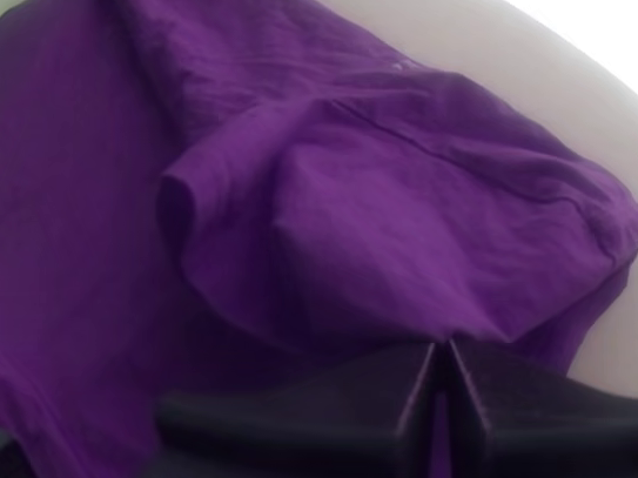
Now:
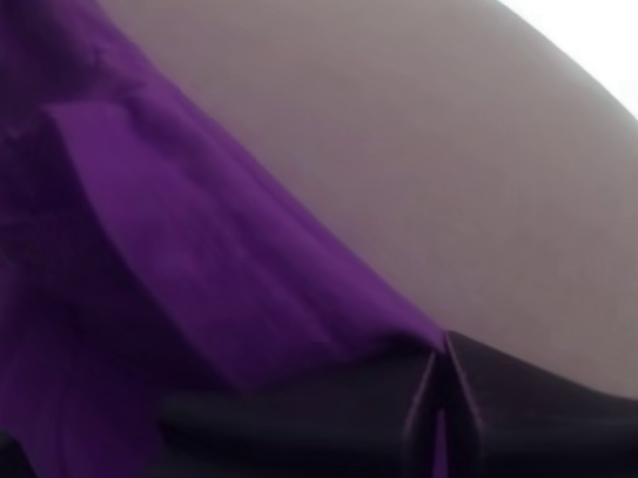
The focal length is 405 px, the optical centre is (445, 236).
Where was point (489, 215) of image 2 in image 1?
[588, 128]
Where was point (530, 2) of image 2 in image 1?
[574, 38]
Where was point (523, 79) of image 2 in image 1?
[583, 73]
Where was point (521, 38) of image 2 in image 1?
[576, 54]
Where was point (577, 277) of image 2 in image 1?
[636, 162]
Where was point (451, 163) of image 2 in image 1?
[564, 104]
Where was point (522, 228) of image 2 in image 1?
[605, 136]
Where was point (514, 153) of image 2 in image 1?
[590, 104]
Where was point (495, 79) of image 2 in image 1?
[571, 72]
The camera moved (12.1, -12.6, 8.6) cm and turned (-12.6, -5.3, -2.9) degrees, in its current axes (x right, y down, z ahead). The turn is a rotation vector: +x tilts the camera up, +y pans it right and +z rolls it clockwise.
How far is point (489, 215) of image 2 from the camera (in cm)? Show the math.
Match in image 1: (588, 128)
Lens distortion: too large to triangulate
Depth ≈ 16.4 cm
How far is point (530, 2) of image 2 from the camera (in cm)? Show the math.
Match in image 1: (574, 38)
Lens distortion: too large to triangulate
Depth ≈ 20.7 cm
